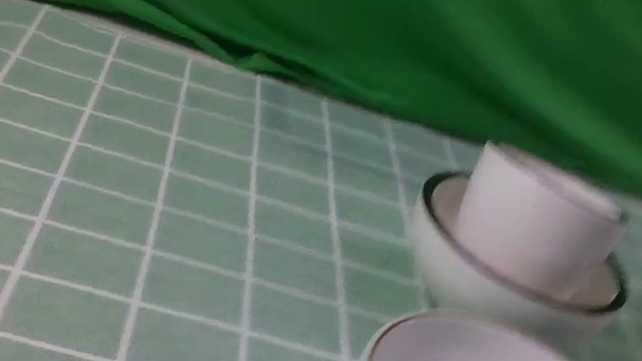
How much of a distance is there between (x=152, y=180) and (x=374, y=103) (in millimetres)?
229

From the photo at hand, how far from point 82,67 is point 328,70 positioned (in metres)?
0.18

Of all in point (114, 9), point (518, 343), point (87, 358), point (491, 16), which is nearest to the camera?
point (87, 358)

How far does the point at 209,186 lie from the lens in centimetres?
46.4

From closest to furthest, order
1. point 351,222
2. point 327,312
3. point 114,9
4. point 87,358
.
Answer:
point 87,358, point 327,312, point 351,222, point 114,9

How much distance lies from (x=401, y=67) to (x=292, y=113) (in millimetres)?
107

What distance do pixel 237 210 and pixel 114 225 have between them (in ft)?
0.24

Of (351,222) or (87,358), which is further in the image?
(351,222)

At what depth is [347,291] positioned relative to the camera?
430mm

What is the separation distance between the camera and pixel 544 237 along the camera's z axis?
39.4 centimetres

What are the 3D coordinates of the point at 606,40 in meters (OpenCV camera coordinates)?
(0.209, -0.102, 0.652)

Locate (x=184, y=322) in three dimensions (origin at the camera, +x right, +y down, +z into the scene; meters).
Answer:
(-0.055, 0.058, 0.363)

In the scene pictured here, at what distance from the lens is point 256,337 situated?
37.3 centimetres

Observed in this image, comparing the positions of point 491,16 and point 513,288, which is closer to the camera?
point 513,288

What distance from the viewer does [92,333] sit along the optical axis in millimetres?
337

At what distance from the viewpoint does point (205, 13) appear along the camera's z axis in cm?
61.6

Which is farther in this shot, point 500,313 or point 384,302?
point 384,302

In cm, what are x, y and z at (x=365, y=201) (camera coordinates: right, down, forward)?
(2.6, 1.2, 51.7)

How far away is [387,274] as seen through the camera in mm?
459

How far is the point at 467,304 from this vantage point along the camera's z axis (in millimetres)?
399

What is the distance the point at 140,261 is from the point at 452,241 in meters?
0.14

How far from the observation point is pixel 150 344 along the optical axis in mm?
344

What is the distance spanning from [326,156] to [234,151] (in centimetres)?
6.5
